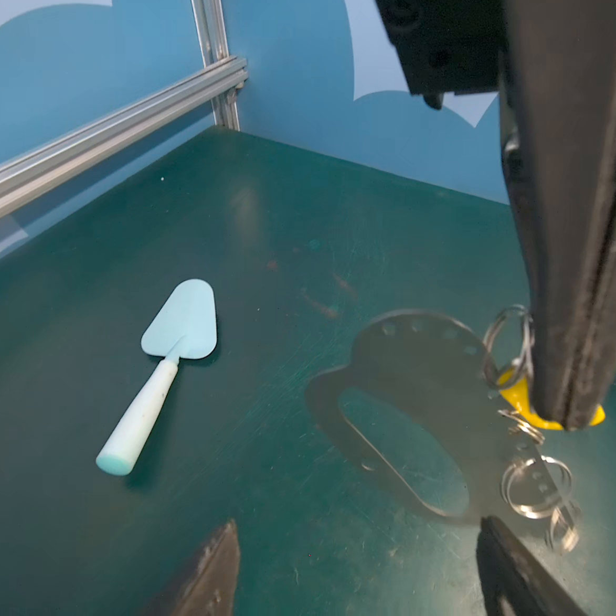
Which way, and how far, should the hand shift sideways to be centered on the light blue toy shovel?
left: 170 mm
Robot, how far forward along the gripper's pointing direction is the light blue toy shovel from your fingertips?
roughly 263 mm
